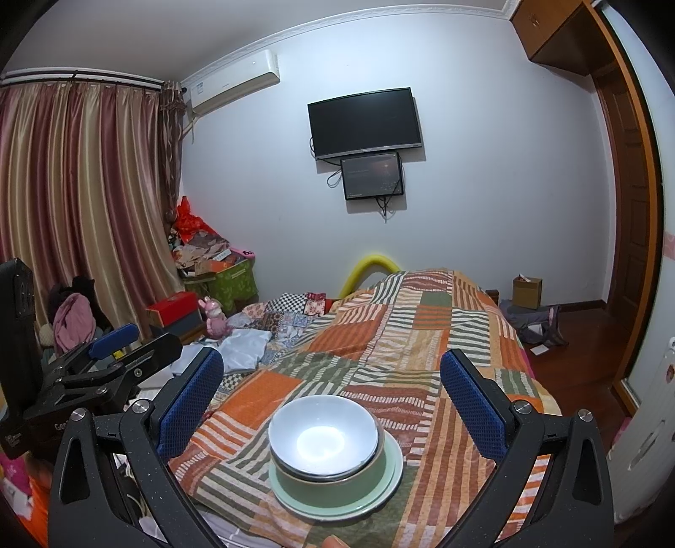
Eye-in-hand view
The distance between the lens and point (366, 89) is 1.45 metres.
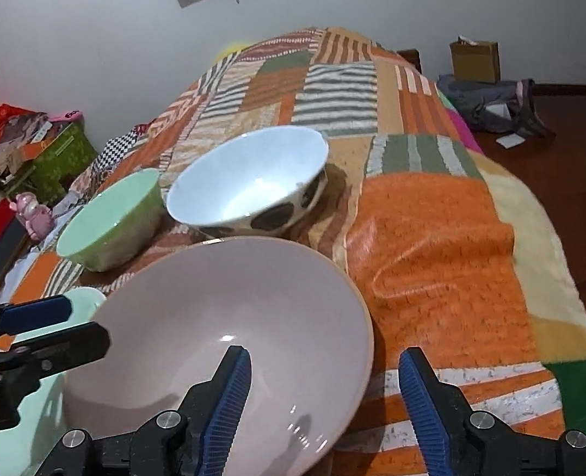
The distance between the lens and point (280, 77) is 0.58 metres.
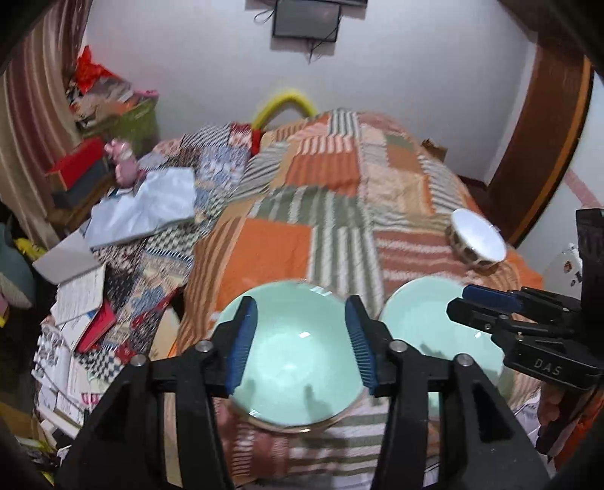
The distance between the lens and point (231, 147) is 0.92 metres.
